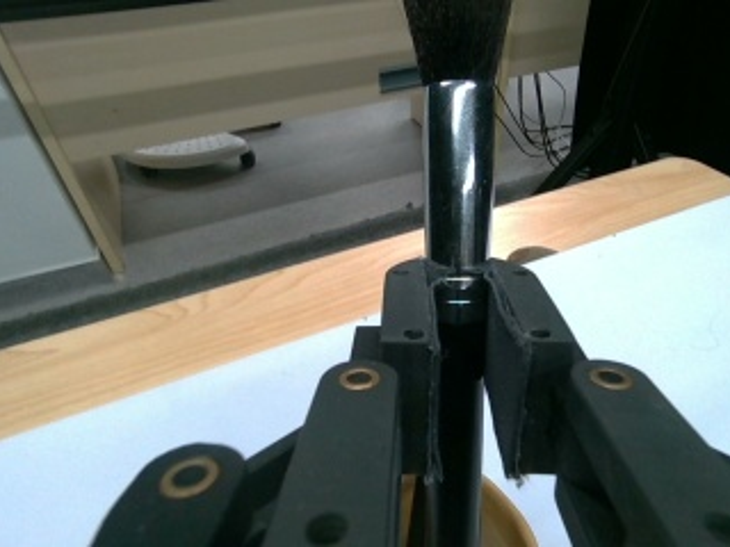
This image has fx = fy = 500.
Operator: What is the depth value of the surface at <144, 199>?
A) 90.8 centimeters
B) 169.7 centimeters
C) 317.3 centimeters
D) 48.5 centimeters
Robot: B
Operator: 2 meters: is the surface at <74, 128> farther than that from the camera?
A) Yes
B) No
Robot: B
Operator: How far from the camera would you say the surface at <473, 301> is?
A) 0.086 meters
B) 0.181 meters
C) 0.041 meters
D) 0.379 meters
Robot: A
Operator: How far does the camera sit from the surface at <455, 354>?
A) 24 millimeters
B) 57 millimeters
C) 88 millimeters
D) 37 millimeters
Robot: C
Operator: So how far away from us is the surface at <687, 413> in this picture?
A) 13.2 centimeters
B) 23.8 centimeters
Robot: B
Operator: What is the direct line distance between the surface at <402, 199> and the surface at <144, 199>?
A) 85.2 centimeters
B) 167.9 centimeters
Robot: A
